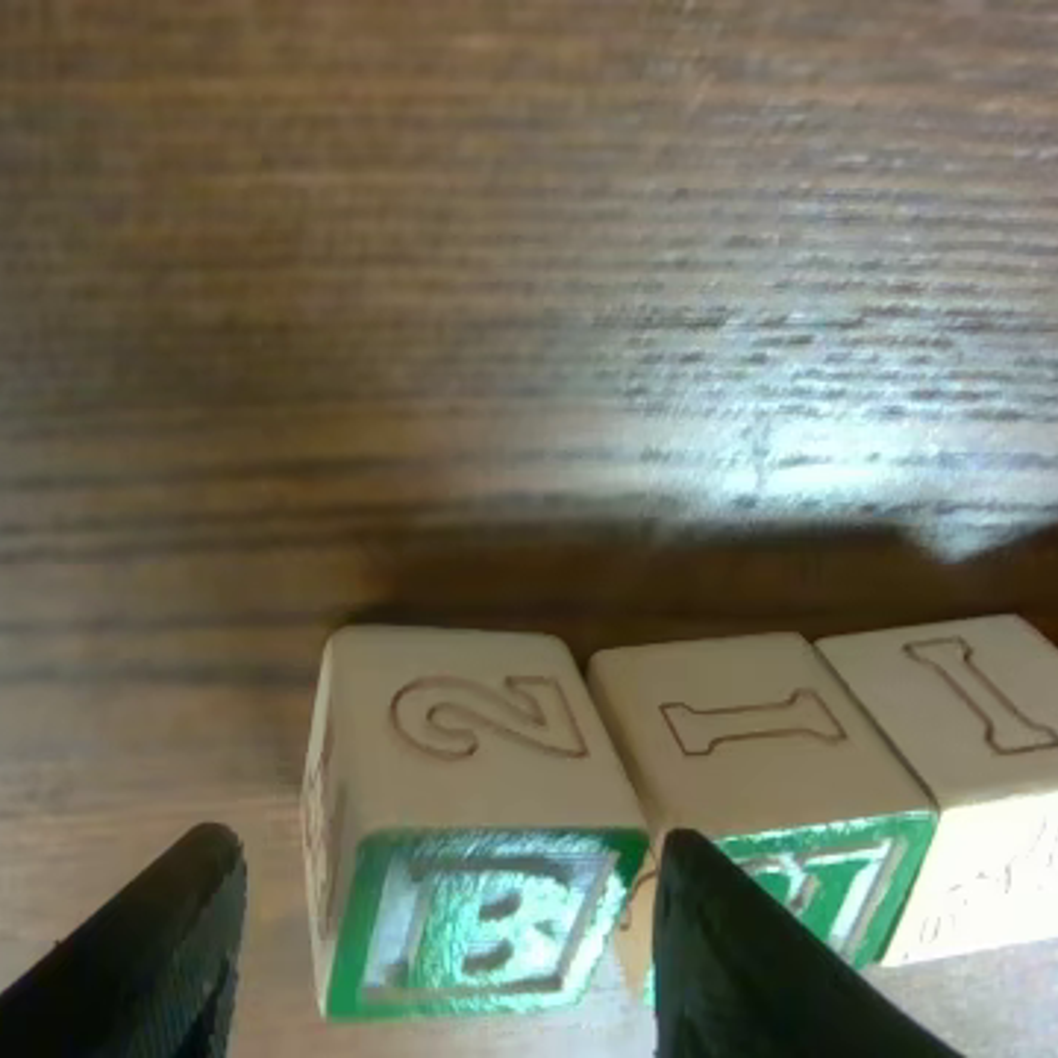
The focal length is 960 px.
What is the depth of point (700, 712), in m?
0.112
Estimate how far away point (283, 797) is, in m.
0.124
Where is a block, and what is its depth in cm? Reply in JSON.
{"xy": [1047, 777], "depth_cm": 10.4}
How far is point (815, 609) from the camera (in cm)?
12.3
